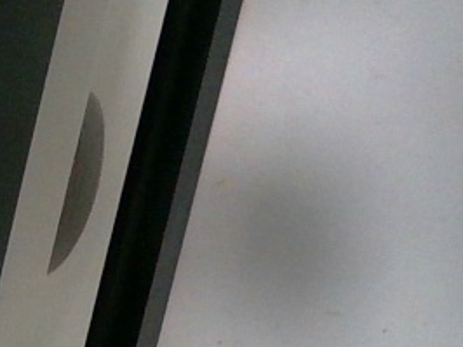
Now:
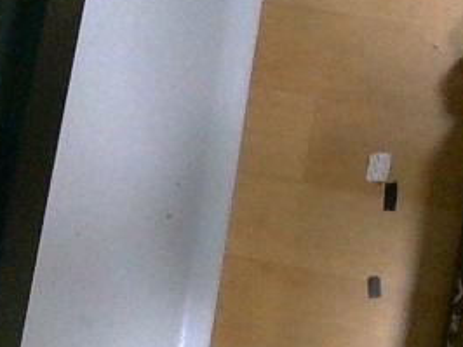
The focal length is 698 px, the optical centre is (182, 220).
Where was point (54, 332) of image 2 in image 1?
out of view
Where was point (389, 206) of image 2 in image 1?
out of view
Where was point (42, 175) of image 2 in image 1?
on the gripper
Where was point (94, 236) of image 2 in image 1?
out of view
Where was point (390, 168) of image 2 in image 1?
out of view
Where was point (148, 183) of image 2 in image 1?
out of view
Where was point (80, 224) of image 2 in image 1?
out of view
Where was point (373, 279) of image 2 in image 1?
out of view
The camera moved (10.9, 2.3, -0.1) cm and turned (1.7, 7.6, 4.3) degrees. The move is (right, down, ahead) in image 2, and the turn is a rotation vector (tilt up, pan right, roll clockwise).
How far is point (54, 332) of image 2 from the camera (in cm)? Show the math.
Match in image 1: out of view, so can't triangulate
Depth ≈ 24.6 cm
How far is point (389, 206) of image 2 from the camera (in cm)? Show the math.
Match in image 1: out of view, so can't triangulate
Depth ≈ 97.0 cm
